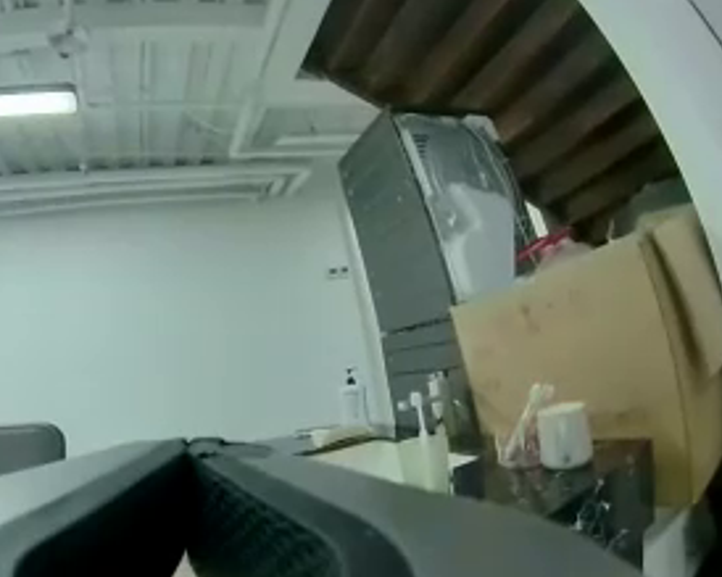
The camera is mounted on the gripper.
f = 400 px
Using depth, how far is the surface at <14, 378> from the thin pale toothbrush seen at <525, 412>? No need to be exact. Tell me briefly. If something is missing from the image, reply can't see it.
Roughly 3.0 metres in a straight line.

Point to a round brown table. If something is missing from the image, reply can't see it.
can't see it

